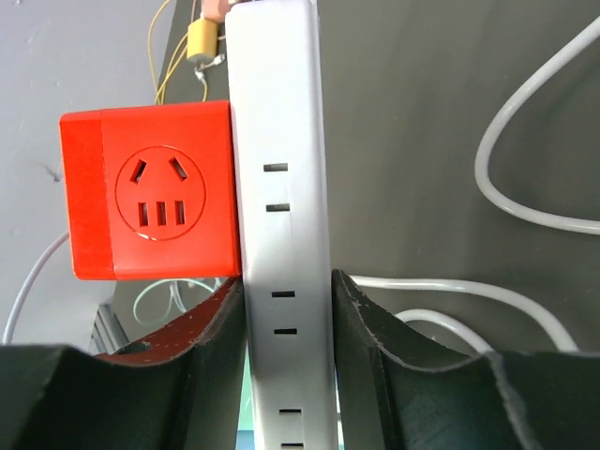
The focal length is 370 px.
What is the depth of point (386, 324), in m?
0.093
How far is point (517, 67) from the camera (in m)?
0.209
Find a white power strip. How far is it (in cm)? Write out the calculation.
Position in the image: (274, 91)
Edge pixels: (241, 227), (327, 223)
Size in pixels = √((327 - 241)² + (227 - 223)²) = 86 px
Actual size ≈ 2.8 cm
Depth = focal length · actual size / size in pixels = 370 · 2.8 / 86 = 12.0 cm
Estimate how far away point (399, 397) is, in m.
0.057
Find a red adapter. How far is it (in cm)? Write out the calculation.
Position in the image: (151, 180)
Edge pixels: (144, 106), (156, 278)
Size in pixels = √((156 - 144)² + (278 - 106)²) = 172 px
Actual size ≈ 5.7 cm
Depth = focal length · actual size / size in pixels = 370 · 5.7 / 172 = 12.3 cm
